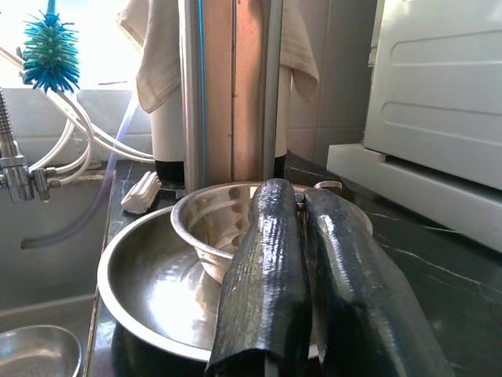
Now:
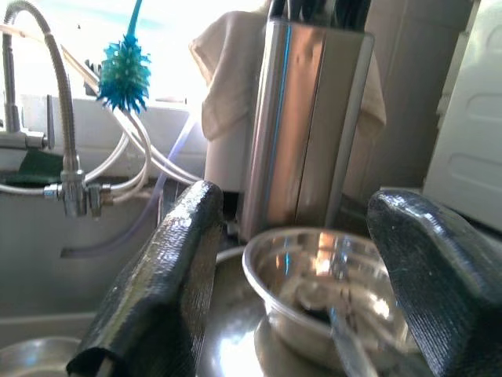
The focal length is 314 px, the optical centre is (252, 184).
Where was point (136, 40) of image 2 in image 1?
[57, 18]
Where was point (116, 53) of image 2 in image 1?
[38, 33]
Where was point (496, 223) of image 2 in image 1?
[423, 160]
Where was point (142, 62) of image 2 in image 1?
[66, 40]
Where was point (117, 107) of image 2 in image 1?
[50, 89]
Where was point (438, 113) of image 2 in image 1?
[369, 67]
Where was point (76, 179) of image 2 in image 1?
[16, 164]
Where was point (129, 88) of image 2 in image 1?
[57, 67]
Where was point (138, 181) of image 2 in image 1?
[83, 160]
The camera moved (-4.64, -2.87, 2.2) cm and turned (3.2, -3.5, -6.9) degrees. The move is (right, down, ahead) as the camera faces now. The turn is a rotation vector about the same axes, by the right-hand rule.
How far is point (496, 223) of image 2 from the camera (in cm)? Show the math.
In image 1: (423, 160)
Lens distortion: small
Corrected for the turn = (423, 160) rotated by (-3.2, 3.5, 6.9) degrees = (449, 200)
Disparity in x = 449 - 496 = -47 px
Pixels from centre = 449 - 252 = 197 px
Depth = (focal length * move right - pixels from centre * move ahead) / disparity = (314 * (-4.64) - 197 * 2.2) / (-47) = (-1456.96 - 433.4) / (-47) = -1890.36 / (-47) = 40.2 cm
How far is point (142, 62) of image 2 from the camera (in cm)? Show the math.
In image 1: (66, 40)
Lens distortion: small
Corrected for the turn = (66, 40) rotated by (-3.2, 3.5, 6.9) degrees = (111, 46)
Disparity in x = 111 - 142 = -31 px
Pixels from centre = 111 - 252 = -141 px
Depth = (focal length * move right - pixels from centre * move ahead) / disparity = (314 * (-4.64) - (-141) * 2.2) / (-31) = (-1456.96 - (-310.2)) / (-31) = -1146.76 / (-31) = 37.0 cm
